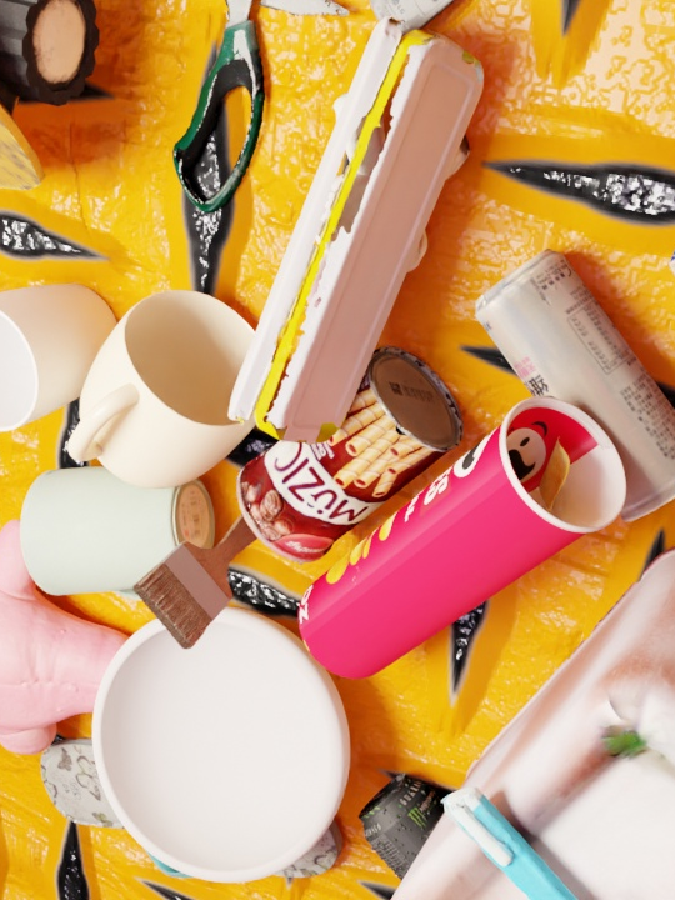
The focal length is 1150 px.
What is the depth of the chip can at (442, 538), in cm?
61.1
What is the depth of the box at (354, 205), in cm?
56.5
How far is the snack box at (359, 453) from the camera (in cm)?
65.1
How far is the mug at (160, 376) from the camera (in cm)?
67.5
